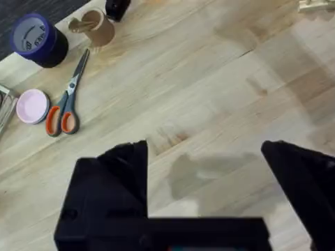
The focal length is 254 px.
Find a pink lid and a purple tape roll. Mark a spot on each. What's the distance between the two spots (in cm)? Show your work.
Pink lid: at (33, 106), depth: about 57.8 cm
Purple tape roll: at (38, 37), depth: about 56.2 cm
Offset across the image: about 15.3 cm
Depth offset = 57.8 - 56.2 = 1.6 cm
Total distance = sqrt(offset across the image^2 + depth offset^2) = sqrt(15.3^2 + 1.6^2) = 15.4 cm
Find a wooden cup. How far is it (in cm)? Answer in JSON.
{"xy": [94, 28], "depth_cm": 51.9}
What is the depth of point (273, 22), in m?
0.486
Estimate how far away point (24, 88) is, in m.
0.609
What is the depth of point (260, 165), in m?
0.444
